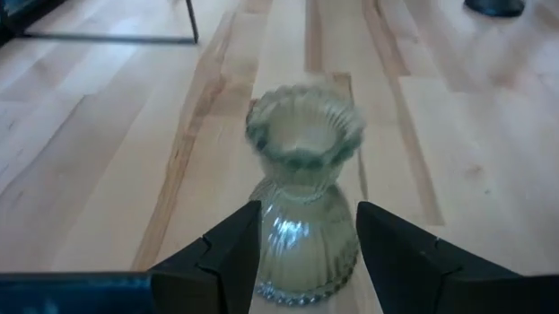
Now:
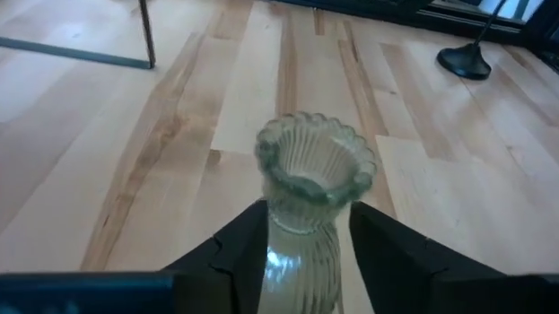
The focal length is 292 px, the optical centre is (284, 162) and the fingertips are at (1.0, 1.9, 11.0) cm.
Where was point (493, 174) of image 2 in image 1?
[519, 100]
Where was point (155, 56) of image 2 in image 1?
[198, 32]
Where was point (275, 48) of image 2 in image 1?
[301, 14]
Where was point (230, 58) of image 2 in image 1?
[260, 28]
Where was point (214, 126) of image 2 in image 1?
[253, 82]
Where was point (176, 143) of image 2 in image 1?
[222, 96]
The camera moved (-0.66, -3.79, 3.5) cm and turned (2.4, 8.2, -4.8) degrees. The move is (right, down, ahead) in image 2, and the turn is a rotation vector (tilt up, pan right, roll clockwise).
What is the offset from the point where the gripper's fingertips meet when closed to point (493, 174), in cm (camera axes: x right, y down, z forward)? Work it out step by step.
Match in image 1: (519, 100)
Lens distortion: small
Without the rotation = (519, 100) rotated by (-2.4, -8.2, 4.8) degrees = (459, 134)
Disparity in y = 134 - 174 = -40 px
Pixels from centre = 134 - 162 = -28 px
Depth = (focal length * move down - pixels from centre * move ahead) / disparity = (292 * (-3.79) - (-28) * 3.5) / (-40) = (-1106.68 - (-98)) / (-40) = -1008.68 / (-40) = 25.2 cm
Right of the camera ≈ 18.3 cm
Down from the camera ≈ 1.1 cm
From the fingertips = (right, down, depth) - fingertips = (18.3, 1.1, 25.2) - (1.0, 1.9, 11.0) = (17.3, -0.8, 14.2) cm
Between the fingers? no
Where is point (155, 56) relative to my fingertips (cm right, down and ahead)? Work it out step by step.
Match in image 1: (198, 32)
Lens distortion: small
Without the rotation = (198, 32) rotated by (-2.4, -8.2, 4.8) degrees = (164, 31)
Disparity in y = 31 - 56 = -25 px
Pixels from centre = 31 - 162 = -131 px
Depth = (focal length * move down - pixels from centre * move ahead) / disparity = (292 * (-3.79) - (-131) * 3.5) / (-25) = (-1106.68 - (-458.5)) / (-25) = -648.18 / (-25) = 25.9 cm
Right of the camera = (x - centre x) * depth / focal length = (155 - 284) * 25.9 / 292 = -11.4 cm
Down from the camera = (y - centre y) * depth / focal length = (56 - 162) * 25.9 / 292 = -9.4 cm
From the fingertips = (right, down, depth) - fingertips = (-11.4, -9.4, 25.9) - (1.0, 1.9, 11.0) = (-12.4, -11.3, 14.9) cm
Between the fingers? no
